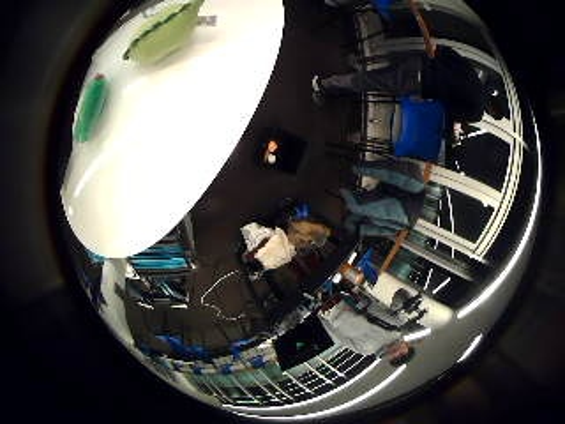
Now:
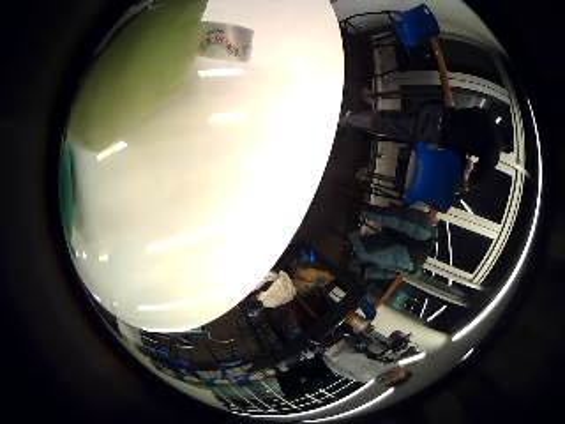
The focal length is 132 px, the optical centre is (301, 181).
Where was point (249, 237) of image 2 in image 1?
[214, 112]
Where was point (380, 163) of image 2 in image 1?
[373, 127]
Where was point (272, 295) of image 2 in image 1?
[269, 254]
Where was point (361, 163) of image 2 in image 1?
[352, 126]
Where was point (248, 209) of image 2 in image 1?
[214, 91]
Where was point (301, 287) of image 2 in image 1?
[296, 242]
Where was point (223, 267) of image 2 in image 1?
[195, 136]
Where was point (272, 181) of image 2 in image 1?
[230, 76]
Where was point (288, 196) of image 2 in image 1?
[242, 87]
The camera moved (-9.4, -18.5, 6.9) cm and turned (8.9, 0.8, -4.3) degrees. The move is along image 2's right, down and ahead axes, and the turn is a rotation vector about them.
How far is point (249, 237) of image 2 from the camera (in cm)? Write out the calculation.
Same point in image 1: (214, 112)
Lens distortion: too large to triangulate
Depth ~ 15.8 cm
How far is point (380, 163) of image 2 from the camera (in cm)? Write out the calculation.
Same point in image 1: (373, 127)
Lens distortion: too large to triangulate
Depth ~ 201.6 cm
